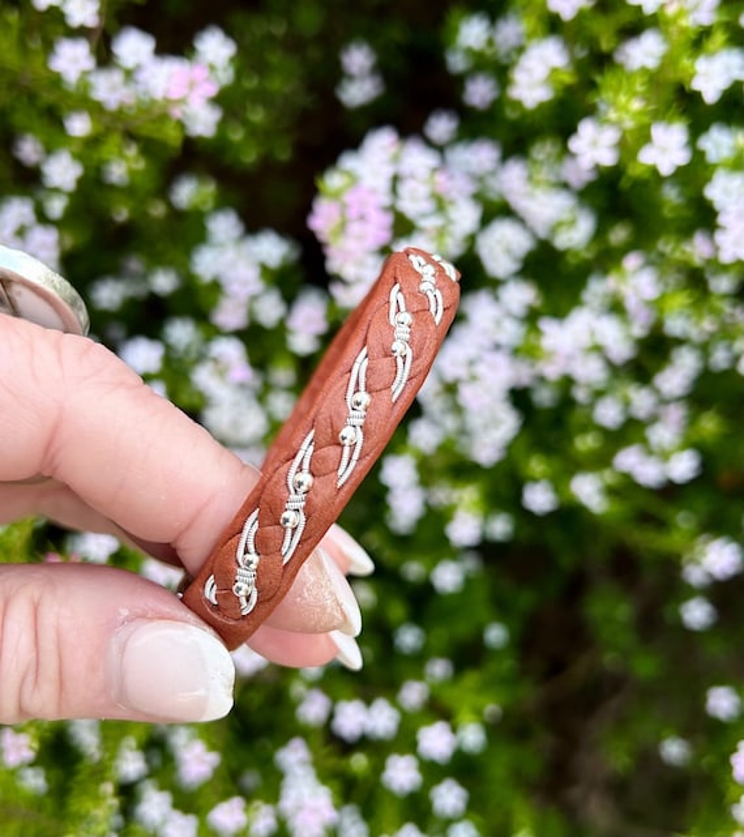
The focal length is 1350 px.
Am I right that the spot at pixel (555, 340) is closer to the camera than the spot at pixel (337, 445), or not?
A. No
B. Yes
A
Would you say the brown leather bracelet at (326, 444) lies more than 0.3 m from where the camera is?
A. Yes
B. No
B
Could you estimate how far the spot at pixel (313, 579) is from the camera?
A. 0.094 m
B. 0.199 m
B
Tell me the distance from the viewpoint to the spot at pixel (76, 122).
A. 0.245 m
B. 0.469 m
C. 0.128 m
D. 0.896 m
A
